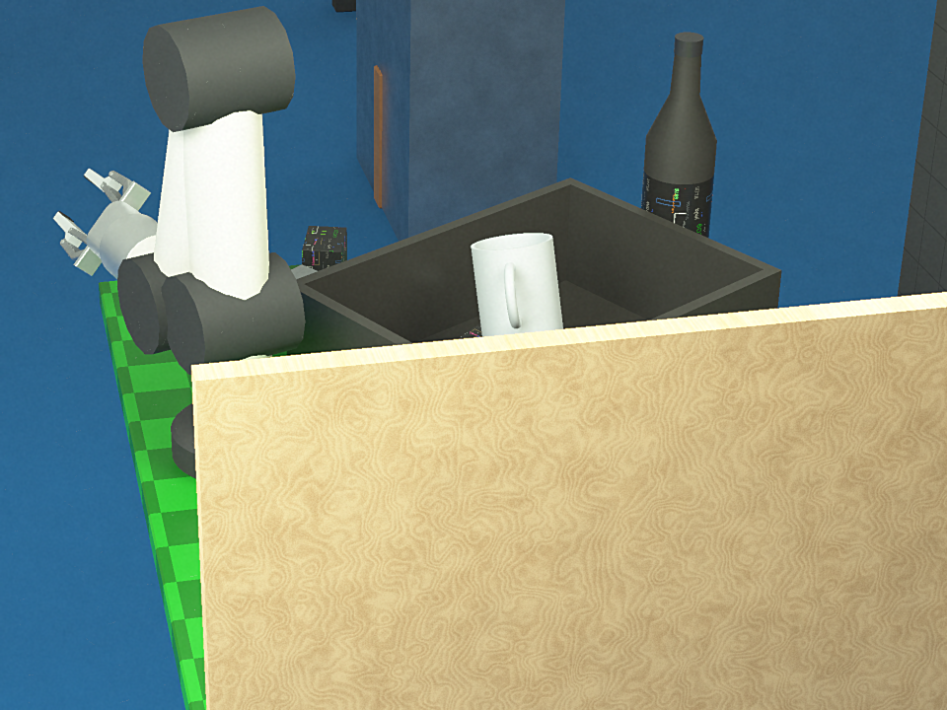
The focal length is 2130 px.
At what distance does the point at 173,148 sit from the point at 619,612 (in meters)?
0.674

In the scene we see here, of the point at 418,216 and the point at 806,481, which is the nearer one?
the point at 806,481

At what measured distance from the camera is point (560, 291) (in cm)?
235.5

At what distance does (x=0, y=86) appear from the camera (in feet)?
16.270

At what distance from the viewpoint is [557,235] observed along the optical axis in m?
2.341

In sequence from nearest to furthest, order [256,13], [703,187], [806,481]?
1. [806,481]
2. [256,13]
3. [703,187]

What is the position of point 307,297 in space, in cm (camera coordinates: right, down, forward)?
(-16.2, -5.6, 207.6)

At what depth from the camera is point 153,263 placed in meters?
1.983

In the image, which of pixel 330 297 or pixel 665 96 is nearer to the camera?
pixel 330 297

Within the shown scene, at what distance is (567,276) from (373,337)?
418mm

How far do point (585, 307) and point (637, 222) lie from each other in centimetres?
11.9

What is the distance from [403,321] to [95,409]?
1560mm

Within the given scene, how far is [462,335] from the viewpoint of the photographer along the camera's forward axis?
88.89 inches

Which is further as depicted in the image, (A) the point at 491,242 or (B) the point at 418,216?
(B) the point at 418,216

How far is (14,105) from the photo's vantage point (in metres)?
4.861

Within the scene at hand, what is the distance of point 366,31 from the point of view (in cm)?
438.6

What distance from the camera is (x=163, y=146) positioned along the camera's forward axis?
183.95 inches

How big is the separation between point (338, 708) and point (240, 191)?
595 mm

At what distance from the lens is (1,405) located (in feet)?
12.025

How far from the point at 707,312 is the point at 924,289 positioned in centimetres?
57.4

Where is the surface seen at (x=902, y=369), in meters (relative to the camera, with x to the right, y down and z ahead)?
(0.287, 0.010, 1.423)

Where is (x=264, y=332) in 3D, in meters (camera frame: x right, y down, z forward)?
(-0.190, -0.020, 1.940)

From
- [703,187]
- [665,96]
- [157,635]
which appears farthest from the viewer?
[665,96]
